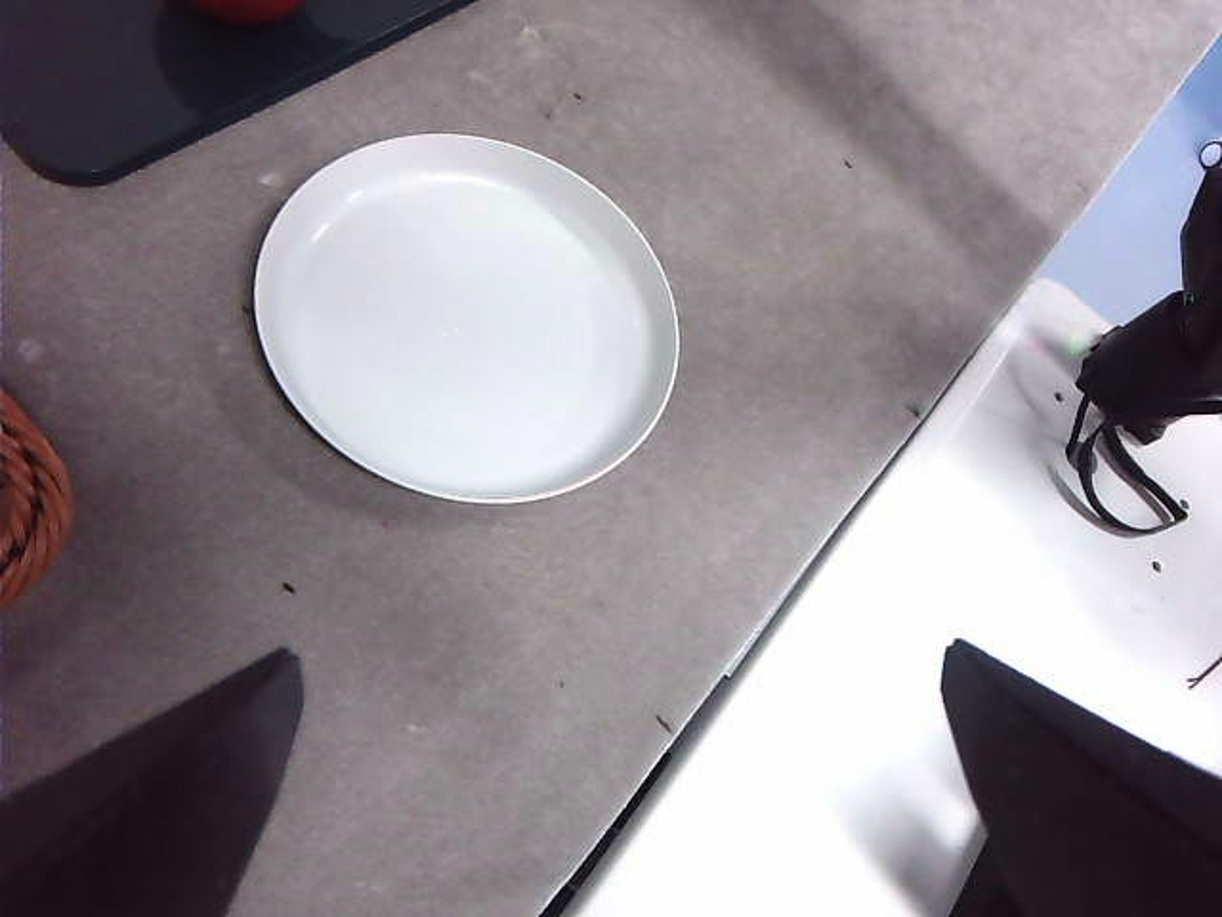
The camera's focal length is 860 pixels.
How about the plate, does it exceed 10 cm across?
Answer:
yes
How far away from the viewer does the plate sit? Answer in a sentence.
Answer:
In this image, the depth of the plate is roughly 40 cm.
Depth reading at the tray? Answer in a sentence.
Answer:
From the lens, the tray is about 39 cm away.
